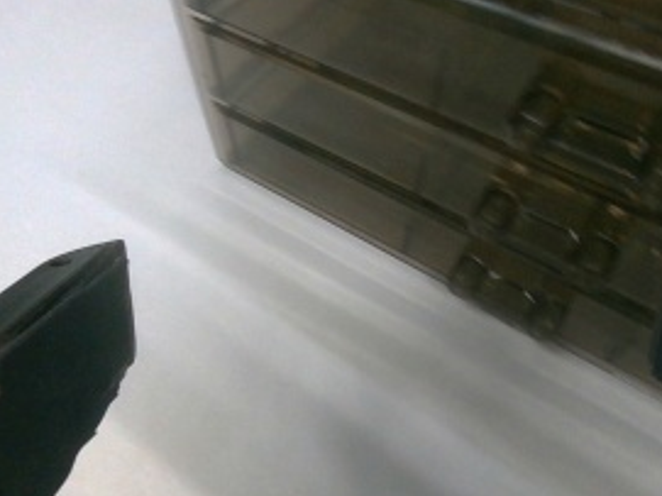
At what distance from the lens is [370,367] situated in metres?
0.17

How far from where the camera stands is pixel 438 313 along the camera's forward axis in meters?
0.17

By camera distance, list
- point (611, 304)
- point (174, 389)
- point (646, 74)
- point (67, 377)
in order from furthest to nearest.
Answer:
1. point (174, 389)
2. point (611, 304)
3. point (646, 74)
4. point (67, 377)

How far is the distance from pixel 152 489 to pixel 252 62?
0.12 m

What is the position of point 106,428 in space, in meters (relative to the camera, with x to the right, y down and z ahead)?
(-0.067, 0.053, 0.158)

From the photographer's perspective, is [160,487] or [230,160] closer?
[160,487]

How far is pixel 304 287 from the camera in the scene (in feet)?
0.59

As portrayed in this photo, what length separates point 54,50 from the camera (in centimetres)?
24.2

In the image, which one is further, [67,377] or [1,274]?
[1,274]

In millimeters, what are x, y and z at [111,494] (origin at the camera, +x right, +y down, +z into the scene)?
(-61, 69, 149)

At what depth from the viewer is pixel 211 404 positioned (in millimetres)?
161

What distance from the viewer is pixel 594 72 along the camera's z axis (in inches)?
3.82

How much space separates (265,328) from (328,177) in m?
0.05

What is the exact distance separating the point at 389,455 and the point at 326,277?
0.196ft

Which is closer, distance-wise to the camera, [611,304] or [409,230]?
[611,304]

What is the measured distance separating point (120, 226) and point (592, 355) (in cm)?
16.5

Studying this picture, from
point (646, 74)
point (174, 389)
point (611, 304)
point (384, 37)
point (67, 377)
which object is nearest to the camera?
point (67, 377)

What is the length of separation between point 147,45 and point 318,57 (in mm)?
142

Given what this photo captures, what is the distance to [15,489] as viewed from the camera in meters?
0.06

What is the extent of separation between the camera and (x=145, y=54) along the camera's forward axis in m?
0.24

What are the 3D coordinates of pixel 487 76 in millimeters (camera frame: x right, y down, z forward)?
(33, -36, 111)

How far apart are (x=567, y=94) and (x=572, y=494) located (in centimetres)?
10.9

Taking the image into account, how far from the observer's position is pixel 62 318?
70 mm
